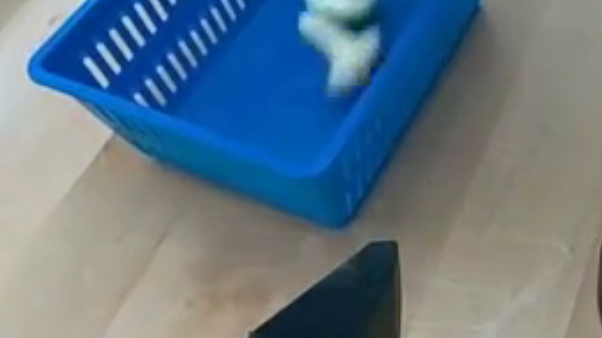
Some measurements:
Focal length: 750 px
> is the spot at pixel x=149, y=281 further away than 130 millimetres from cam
yes
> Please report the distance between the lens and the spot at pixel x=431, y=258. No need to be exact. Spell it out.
two hundred forty-six millimetres
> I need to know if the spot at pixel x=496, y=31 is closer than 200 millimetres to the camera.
no
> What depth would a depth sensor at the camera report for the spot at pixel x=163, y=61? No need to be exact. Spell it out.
two hundred ninety-seven millimetres
